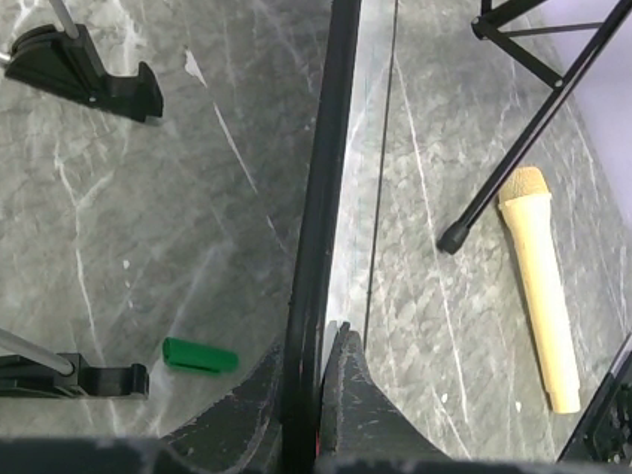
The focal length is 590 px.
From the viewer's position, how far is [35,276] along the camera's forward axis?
0.27 meters

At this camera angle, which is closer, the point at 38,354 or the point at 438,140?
the point at 38,354

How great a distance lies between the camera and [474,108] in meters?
0.59

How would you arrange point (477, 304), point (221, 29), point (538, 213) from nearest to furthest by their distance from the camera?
point (221, 29) < point (477, 304) < point (538, 213)

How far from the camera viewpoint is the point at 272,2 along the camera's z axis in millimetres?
431

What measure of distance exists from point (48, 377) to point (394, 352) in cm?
24.9

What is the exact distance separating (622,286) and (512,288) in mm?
287

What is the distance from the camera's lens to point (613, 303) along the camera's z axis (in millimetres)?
708

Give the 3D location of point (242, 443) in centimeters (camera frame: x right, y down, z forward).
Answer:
(-1.0, 2.7, 7.6)

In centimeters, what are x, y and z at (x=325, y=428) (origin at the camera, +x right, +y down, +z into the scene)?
(0.1, 2.8, 8.4)

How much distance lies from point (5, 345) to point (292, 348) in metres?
0.11

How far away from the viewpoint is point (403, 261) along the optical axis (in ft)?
1.48

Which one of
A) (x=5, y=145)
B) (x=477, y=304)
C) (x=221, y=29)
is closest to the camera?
(x=5, y=145)

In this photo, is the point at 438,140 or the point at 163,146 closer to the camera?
the point at 163,146

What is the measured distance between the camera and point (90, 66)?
288 mm

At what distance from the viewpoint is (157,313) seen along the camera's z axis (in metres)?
0.30

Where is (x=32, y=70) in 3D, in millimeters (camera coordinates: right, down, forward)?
(-134, -78, 284)

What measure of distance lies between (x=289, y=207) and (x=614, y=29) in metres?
0.30

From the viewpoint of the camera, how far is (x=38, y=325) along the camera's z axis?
26.5 cm

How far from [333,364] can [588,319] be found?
24.36 inches

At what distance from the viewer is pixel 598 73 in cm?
80.5

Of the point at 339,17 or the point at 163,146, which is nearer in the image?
the point at 339,17

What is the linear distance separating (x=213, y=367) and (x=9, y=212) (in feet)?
0.41
